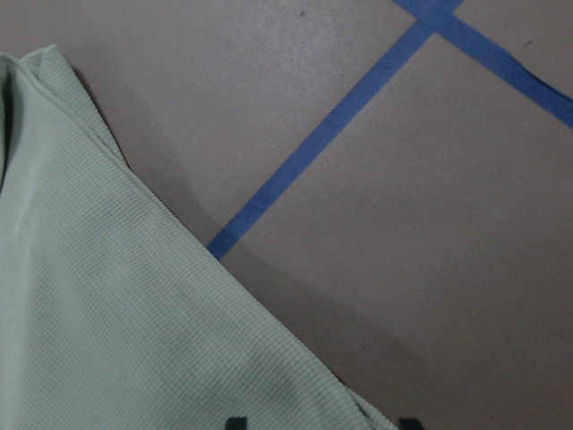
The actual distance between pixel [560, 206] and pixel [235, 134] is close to 143 mm.
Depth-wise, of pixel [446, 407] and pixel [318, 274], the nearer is pixel [446, 407].
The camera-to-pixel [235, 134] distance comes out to 206 mm.
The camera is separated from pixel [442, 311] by 163 mm.
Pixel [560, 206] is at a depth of 154 mm.
